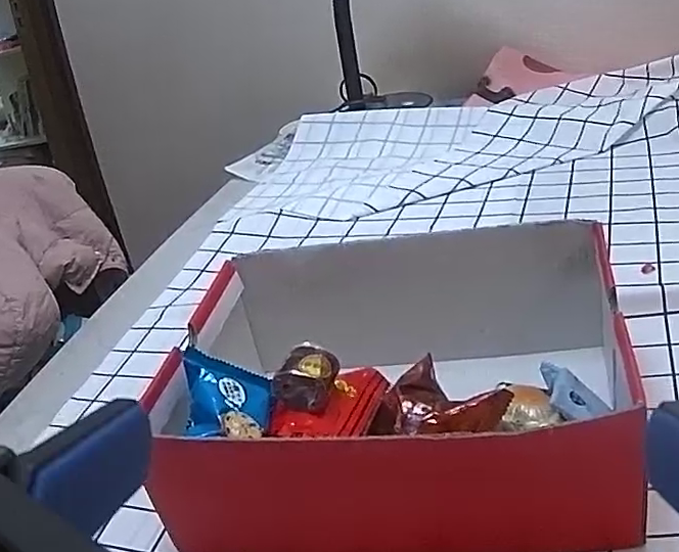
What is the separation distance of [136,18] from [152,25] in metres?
0.038

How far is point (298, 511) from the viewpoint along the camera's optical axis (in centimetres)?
40.4

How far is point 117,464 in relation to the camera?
0.118m

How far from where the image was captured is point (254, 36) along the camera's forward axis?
1.300 m

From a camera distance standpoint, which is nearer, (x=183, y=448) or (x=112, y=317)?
(x=183, y=448)

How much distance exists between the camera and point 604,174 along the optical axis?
0.832 m

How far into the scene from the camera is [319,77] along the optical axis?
1304mm

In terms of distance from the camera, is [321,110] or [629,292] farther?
[321,110]

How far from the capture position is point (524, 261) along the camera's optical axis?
535 mm

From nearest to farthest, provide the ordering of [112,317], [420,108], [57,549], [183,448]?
1. [57,549]
2. [183,448]
3. [112,317]
4. [420,108]

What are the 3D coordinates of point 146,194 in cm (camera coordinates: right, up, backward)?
(-39.9, 16.3, -153.4)

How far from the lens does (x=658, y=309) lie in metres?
0.572

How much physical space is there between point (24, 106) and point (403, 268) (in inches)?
122.62

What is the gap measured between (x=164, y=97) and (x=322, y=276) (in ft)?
3.156

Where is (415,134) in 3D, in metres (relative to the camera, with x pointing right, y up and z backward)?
(0.106, 0.198, -1.054)

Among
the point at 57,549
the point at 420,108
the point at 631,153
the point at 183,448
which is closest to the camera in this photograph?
the point at 57,549

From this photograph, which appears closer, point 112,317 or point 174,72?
point 112,317

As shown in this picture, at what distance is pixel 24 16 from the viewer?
269.5 centimetres

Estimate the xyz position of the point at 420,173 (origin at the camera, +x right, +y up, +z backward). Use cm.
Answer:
(9.8, 12.4, -91.7)

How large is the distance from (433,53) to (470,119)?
0.251m

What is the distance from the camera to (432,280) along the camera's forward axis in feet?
1.827

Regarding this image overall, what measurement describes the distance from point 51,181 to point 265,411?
1000 mm

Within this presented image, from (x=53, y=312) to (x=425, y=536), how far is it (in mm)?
918
